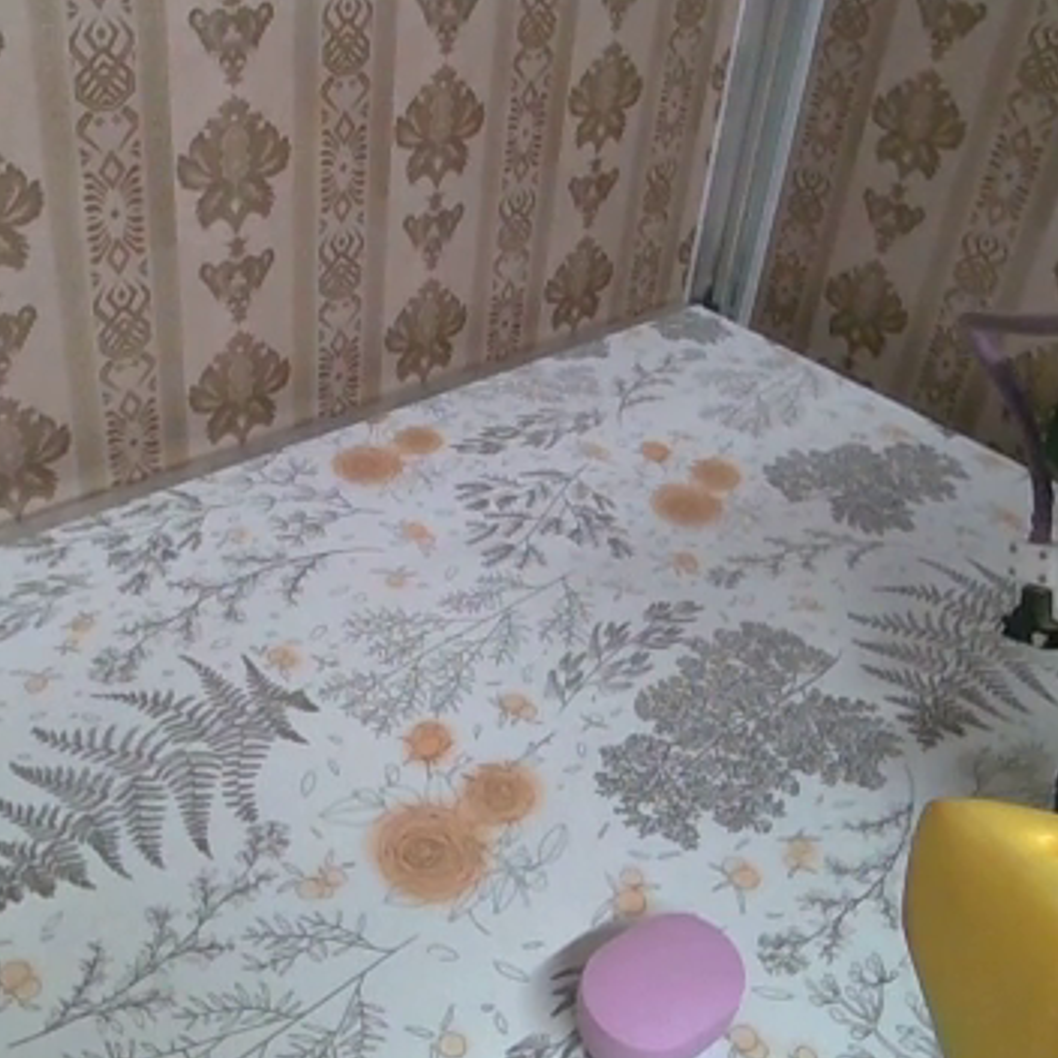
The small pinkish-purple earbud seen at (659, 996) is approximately 6.1 centimetres in width.
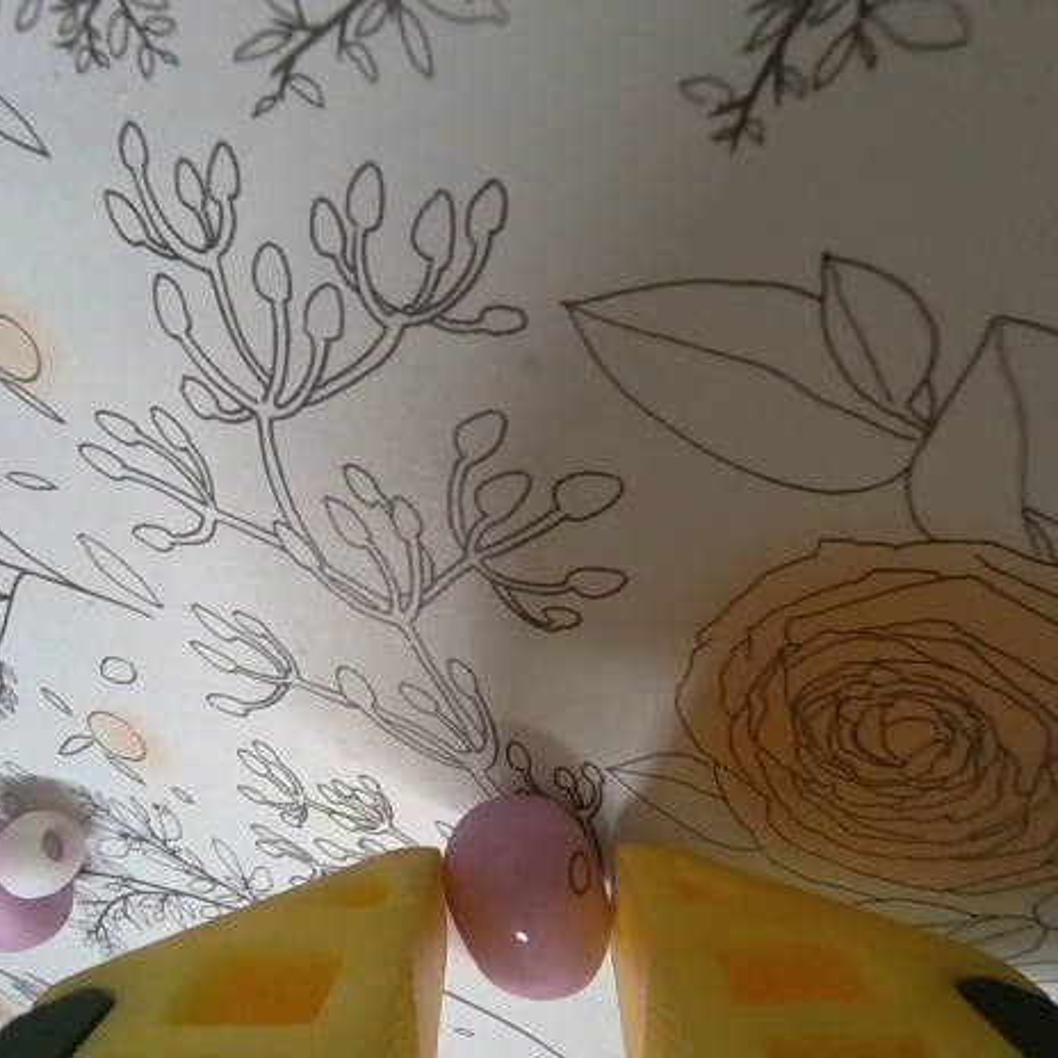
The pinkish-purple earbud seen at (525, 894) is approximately 1.6 centimetres in width.
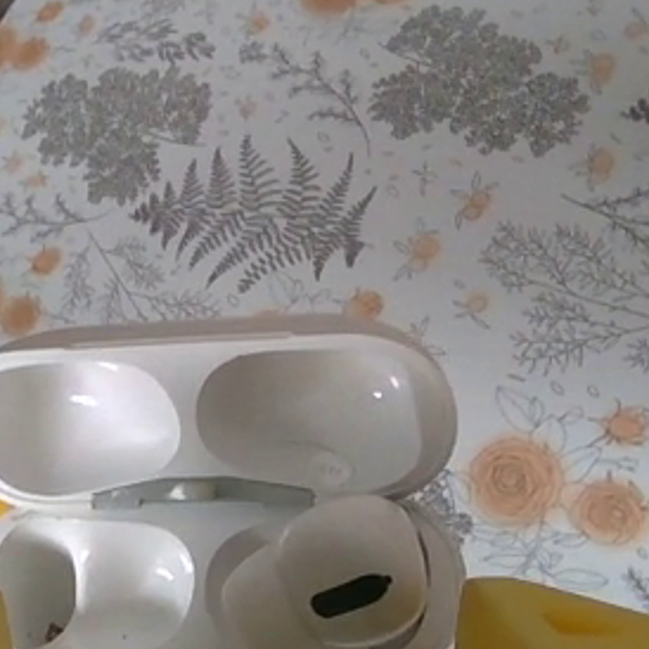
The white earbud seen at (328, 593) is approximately 1.5 centimetres in width.
